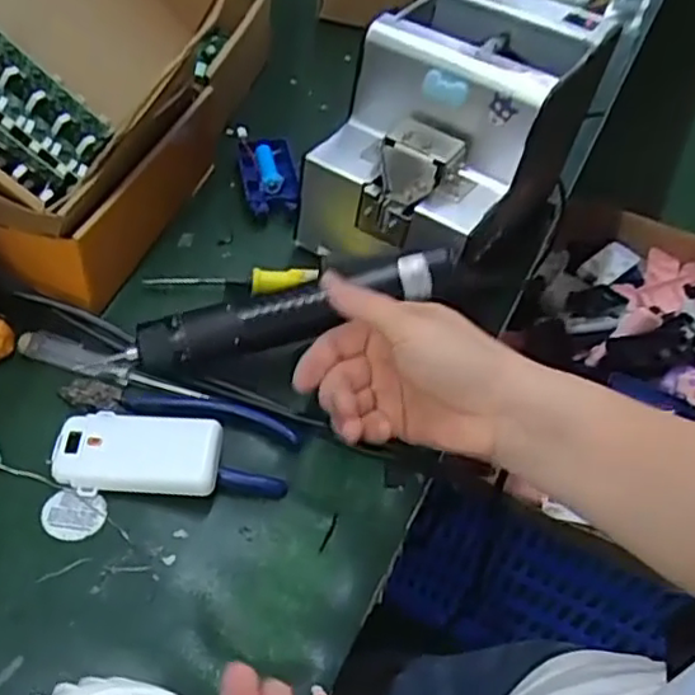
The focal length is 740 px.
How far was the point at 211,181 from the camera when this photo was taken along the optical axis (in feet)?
2.01

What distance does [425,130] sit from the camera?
1.632 ft

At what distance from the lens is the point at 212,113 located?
2.076 feet

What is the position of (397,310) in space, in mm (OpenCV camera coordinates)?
(26, -19, 410)

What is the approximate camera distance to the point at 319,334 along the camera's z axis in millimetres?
455

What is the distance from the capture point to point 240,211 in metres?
0.57

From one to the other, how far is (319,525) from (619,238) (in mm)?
861

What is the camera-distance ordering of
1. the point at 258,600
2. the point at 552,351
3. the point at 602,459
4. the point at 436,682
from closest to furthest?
the point at 258,600 → the point at 602,459 → the point at 436,682 → the point at 552,351

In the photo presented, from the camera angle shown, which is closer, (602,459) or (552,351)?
(602,459)

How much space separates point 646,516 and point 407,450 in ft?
0.43

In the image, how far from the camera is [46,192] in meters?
0.42

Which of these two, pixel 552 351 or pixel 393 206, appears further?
pixel 552 351

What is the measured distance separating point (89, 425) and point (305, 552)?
14.2 cm

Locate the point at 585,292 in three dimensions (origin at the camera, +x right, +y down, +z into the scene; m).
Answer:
(0.303, -0.069, 1.015)

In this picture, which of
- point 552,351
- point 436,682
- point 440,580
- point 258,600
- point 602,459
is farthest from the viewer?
point 440,580

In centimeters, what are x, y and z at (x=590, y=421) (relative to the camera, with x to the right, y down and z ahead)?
(12.6, 4.0, 40.8)

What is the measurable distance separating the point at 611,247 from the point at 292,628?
88.0cm

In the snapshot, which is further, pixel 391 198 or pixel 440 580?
pixel 440 580

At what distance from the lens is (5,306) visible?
1.517 feet

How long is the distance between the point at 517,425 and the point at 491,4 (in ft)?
0.98

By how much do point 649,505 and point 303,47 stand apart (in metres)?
0.53

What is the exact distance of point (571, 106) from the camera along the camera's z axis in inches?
21.00

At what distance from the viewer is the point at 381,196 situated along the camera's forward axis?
489 millimetres
